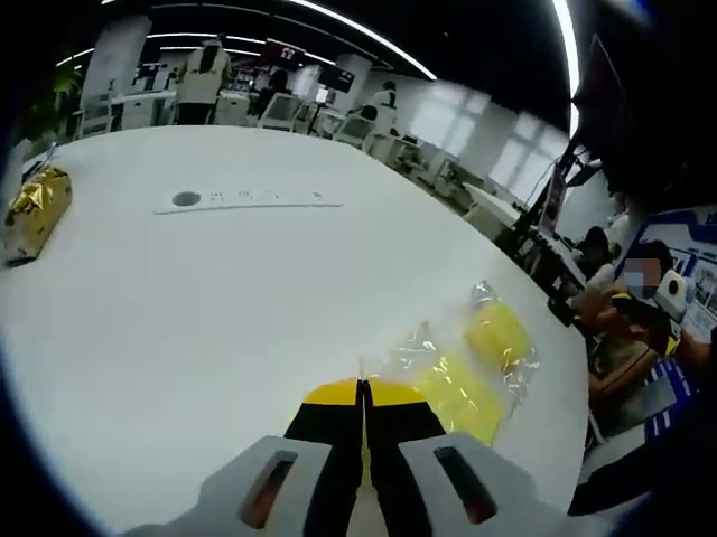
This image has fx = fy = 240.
**In this picture, how far from the camera is the point at (333,210)?**
0.360 m.

**In this picture, how far from the camera is the point at (186,304)?**
0.144 m.

**In this picture, how far from the camera is the point at (404,105)?**
4.524 m.

**In this picture, how far from the camera is the point at (502,402)?**
0.185 m.

**In this picture, how far from the camera is the point at (421,119)?**
4.379 m.

**In this picture, how far from the camera is the point at (215,430)?**
0.092 m.

**What's the distance to the point at (232,301) from the camera position?**
0.167 m.

